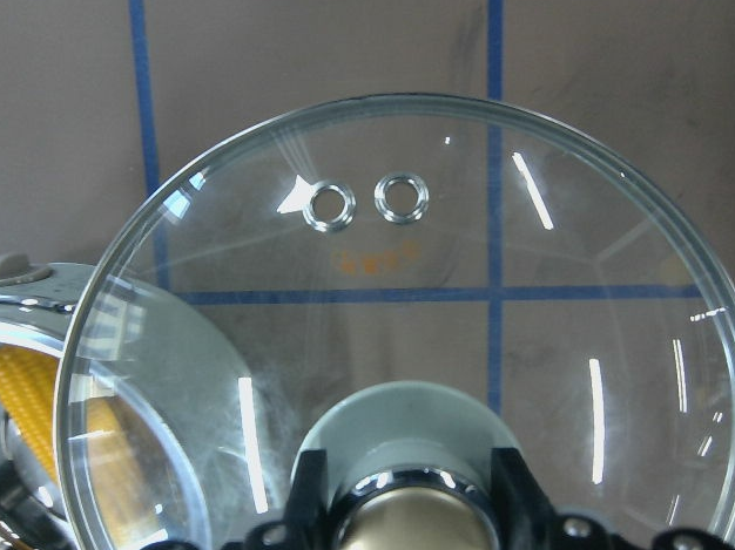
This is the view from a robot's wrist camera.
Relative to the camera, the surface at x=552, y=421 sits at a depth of 370 mm.
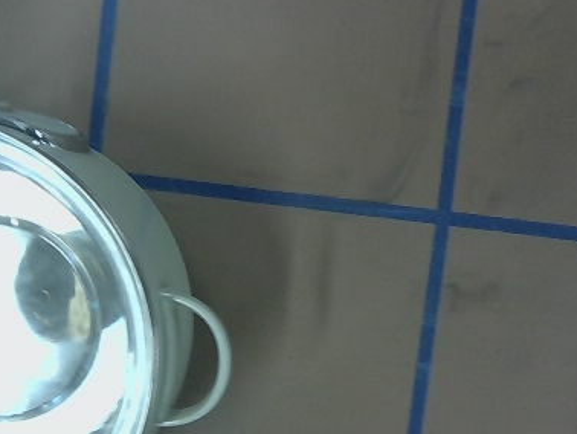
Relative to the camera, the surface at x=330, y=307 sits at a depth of 490 mm.
